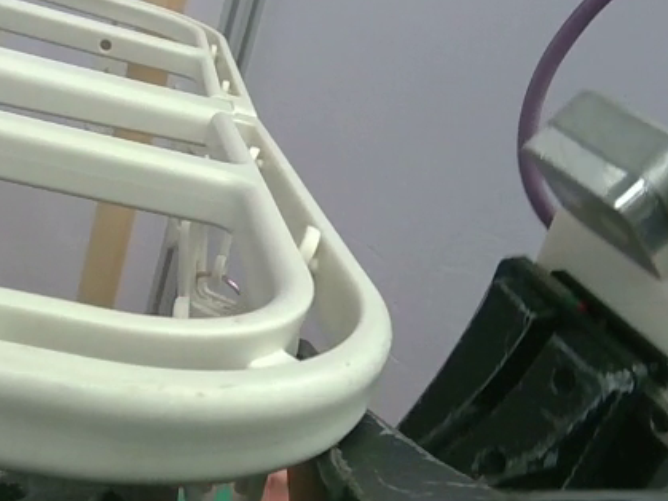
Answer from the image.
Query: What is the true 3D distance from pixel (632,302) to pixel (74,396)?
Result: 0.180 m
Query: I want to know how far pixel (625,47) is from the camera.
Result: 0.556 m
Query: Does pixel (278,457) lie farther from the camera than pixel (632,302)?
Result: nope
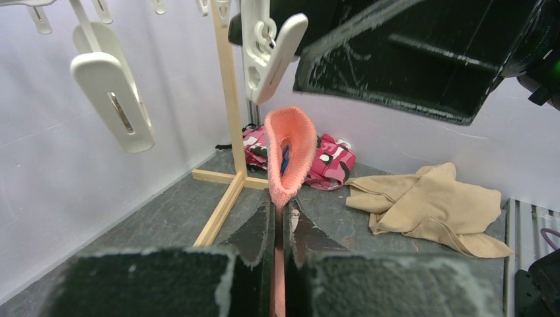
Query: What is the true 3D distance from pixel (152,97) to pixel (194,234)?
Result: 0.316 m
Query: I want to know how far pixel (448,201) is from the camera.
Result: 0.562 m
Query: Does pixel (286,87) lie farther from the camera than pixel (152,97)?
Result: yep
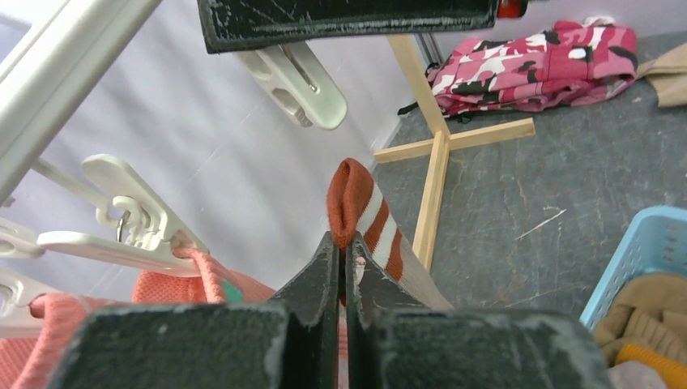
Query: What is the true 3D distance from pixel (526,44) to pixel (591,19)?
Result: 0.110 m
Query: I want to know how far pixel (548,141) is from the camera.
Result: 0.504 m
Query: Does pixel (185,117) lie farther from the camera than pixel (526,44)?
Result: nope
